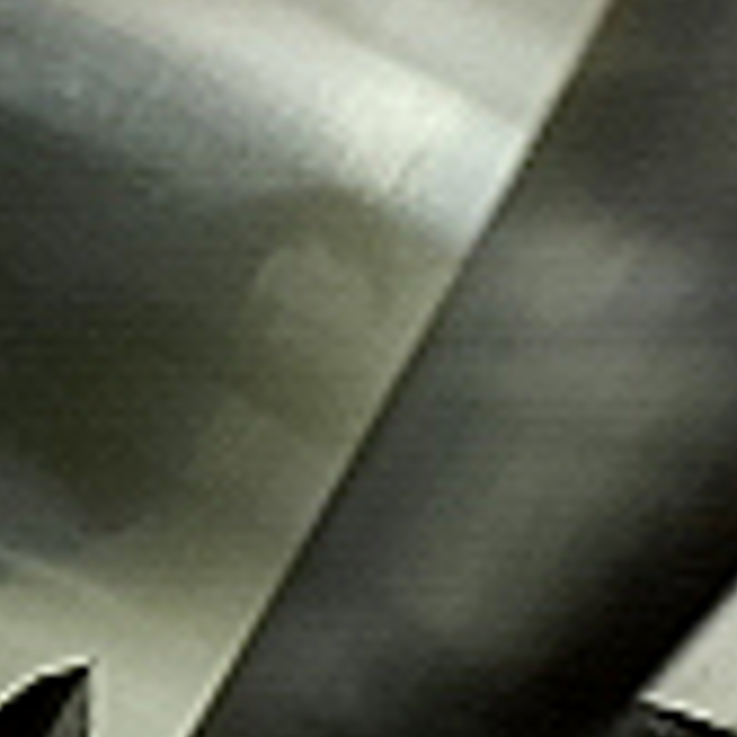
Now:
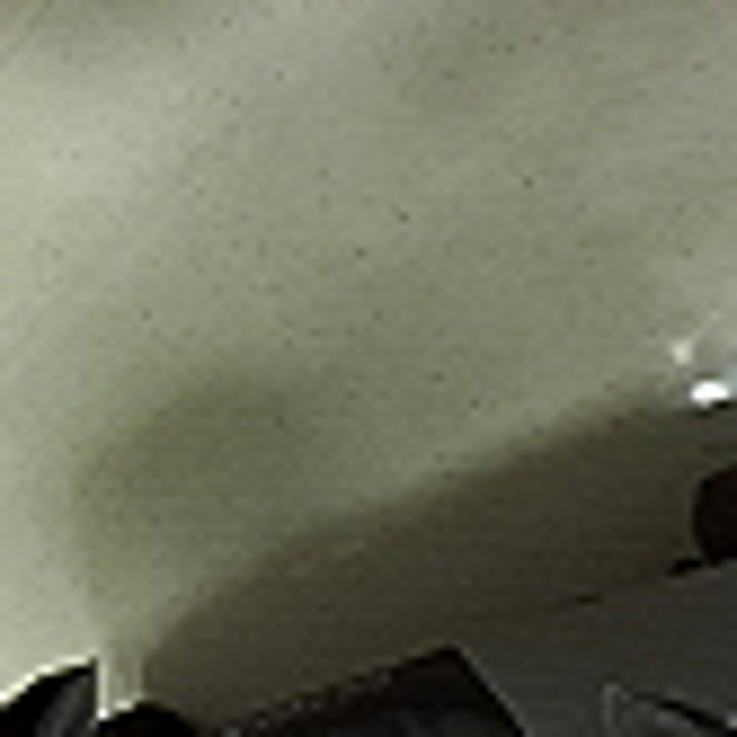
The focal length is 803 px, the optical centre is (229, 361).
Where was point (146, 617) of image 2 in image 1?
out of view
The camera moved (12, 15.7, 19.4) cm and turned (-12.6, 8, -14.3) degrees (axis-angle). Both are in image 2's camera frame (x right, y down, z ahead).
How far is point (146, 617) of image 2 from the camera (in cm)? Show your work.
In image 1: out of view, so can't triangulate
Estimated depth ≈ 82.1 cm
